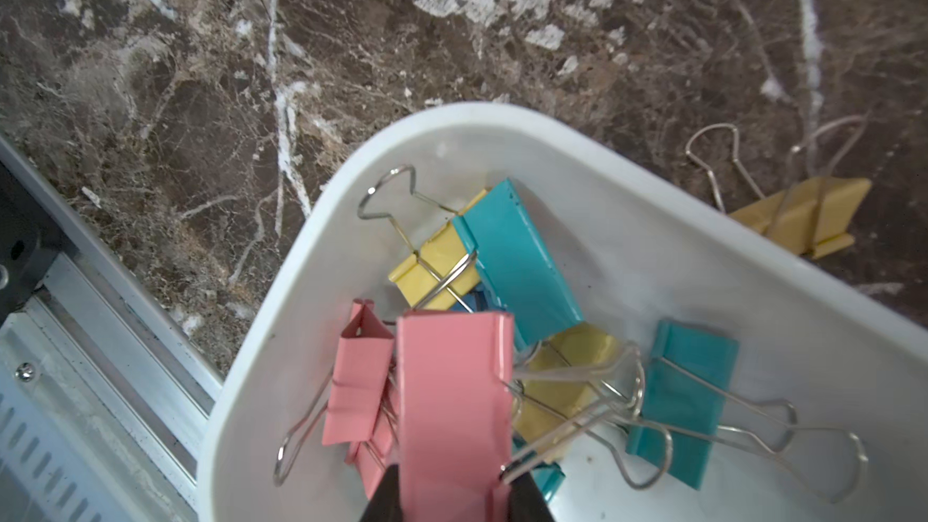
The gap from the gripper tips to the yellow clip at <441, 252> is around 3.0 inches.
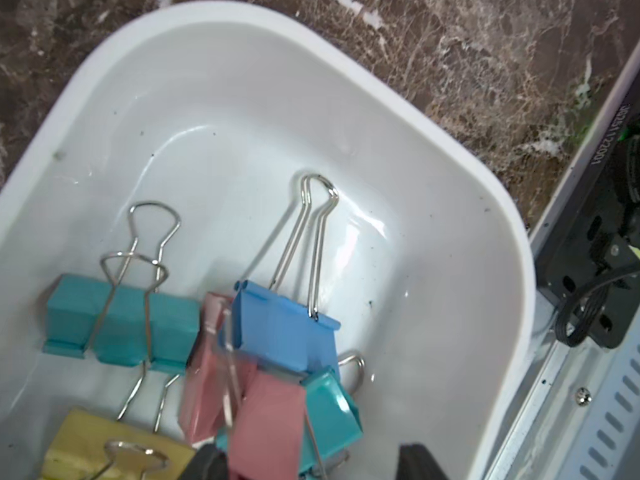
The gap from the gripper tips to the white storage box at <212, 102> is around 5.0 inches.
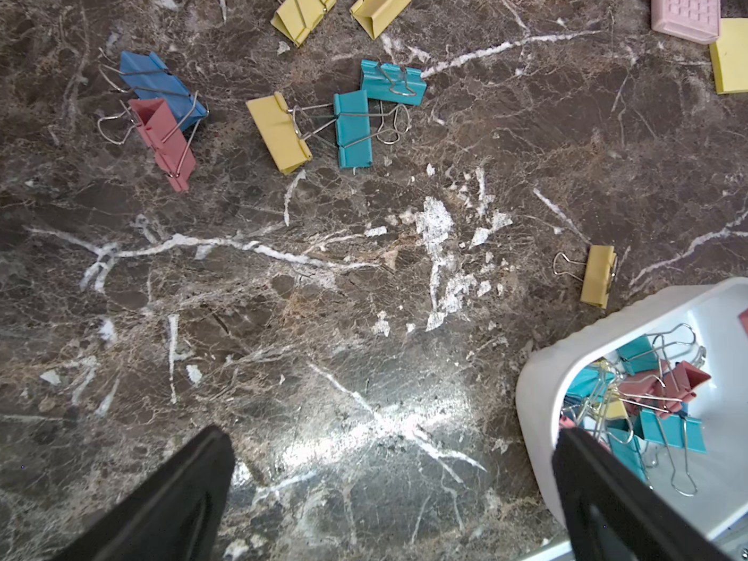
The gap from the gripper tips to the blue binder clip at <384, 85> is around 9.8 inches.
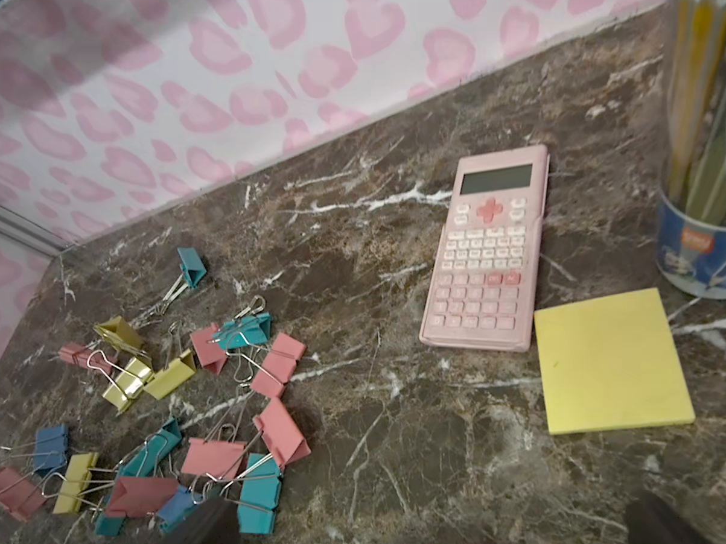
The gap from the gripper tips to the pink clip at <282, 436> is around 9.9 inches.
